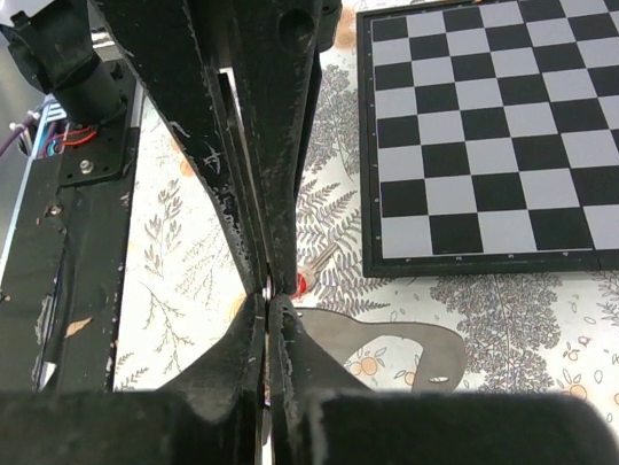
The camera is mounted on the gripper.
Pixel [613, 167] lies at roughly 0.390m from the camera.
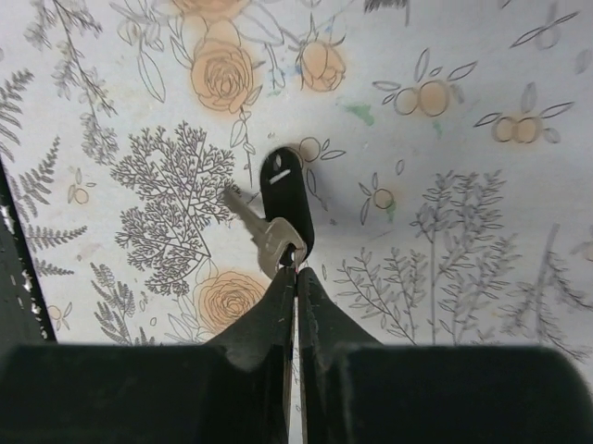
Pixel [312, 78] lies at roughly 0.156m from the camera.
